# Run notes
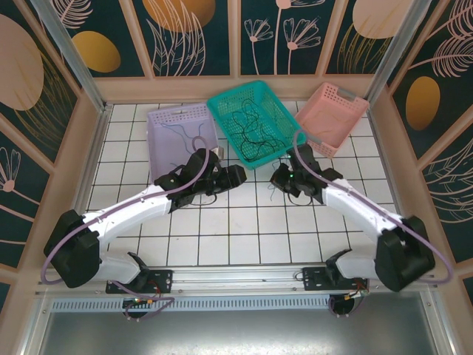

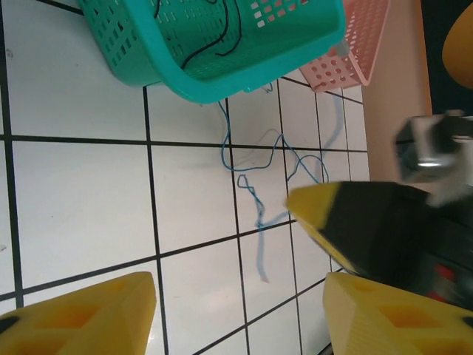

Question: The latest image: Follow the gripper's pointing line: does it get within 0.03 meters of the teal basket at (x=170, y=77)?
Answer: No

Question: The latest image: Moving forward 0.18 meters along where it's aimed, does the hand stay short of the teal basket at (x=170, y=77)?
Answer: No

